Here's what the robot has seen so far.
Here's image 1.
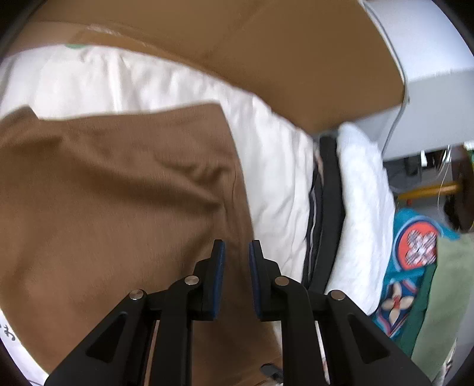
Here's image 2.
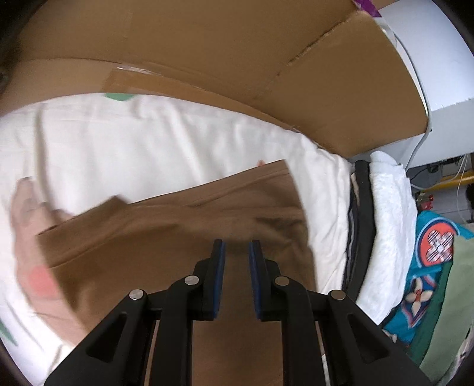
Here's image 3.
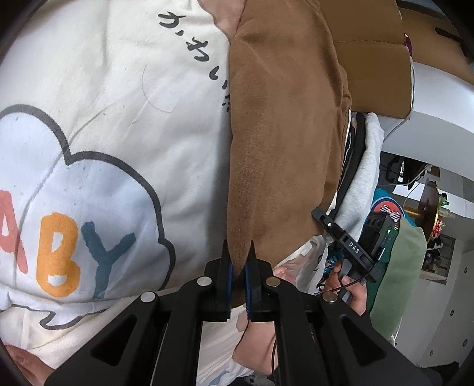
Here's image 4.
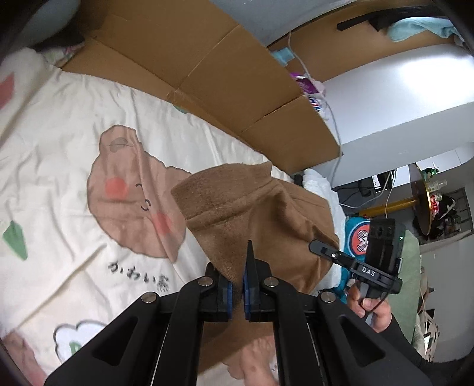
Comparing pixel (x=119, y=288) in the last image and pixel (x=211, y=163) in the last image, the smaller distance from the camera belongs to pixel (x=119, y=288) in the last image.
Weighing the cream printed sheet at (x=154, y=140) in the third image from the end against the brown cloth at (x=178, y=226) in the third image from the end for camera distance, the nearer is the brown cloth.
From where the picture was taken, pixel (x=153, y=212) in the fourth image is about 10 inches away.
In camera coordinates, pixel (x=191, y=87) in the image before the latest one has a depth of 4 inches.
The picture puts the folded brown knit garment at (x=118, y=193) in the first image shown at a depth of 5 inches.
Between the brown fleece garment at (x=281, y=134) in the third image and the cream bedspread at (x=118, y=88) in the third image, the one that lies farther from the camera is the brown fleece garment.
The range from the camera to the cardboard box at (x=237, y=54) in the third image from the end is 6 inches.
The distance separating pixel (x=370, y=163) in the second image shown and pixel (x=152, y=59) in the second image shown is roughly 15 inches.
